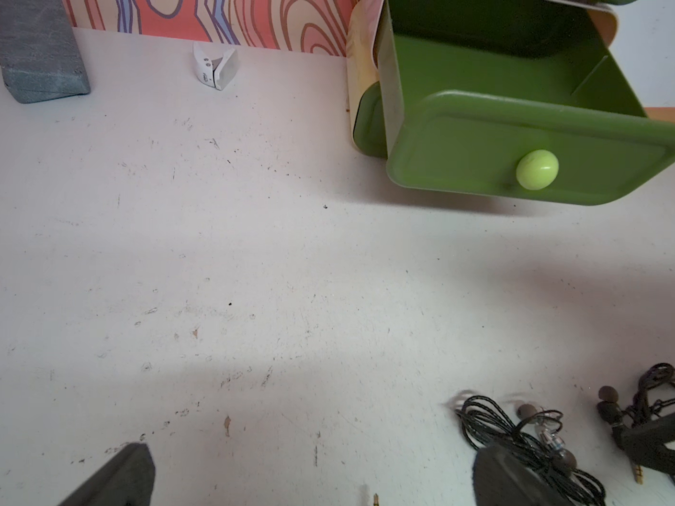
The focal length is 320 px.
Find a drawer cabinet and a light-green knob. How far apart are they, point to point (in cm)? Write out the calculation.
Drawer cabinet: pixel (358, 74), depth ≈ 32.0 cm
Light-green knob: pixel (537, 170), depth ≈ 21.0 cm
Offset across the image ≈ 16.3 cm
Depth offset = 32.0 − 21.0 = 11.0 cm
Distance = √(offset across the image² + depth offset²) = √(16.3² + 11.0²) = 19.7 cm
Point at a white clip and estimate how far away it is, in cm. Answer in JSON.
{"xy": [215, 67], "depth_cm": 37.1}
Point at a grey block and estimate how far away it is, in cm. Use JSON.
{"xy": [38, 54], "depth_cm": 31.4}
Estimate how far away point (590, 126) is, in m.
0.20
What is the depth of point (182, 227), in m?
0.27
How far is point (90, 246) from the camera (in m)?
0.24
